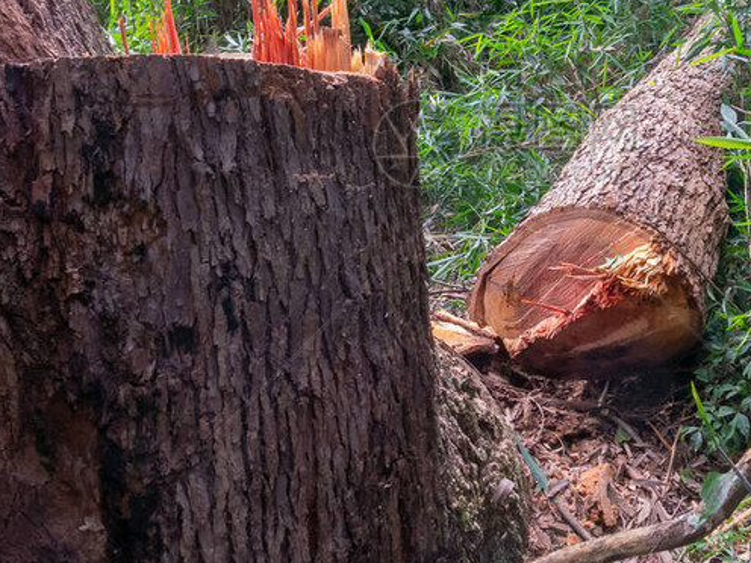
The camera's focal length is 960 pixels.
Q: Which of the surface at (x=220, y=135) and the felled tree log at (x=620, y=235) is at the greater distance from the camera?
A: felled tree log at (x=620, y=235)
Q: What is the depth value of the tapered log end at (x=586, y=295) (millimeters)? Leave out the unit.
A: 2269
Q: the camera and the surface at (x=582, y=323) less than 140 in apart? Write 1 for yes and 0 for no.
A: 1
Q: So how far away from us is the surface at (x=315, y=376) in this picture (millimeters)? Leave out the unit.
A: 1390
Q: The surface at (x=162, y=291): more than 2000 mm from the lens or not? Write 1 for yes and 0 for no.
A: 0
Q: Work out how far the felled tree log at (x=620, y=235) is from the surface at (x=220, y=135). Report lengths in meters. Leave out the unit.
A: 1.244
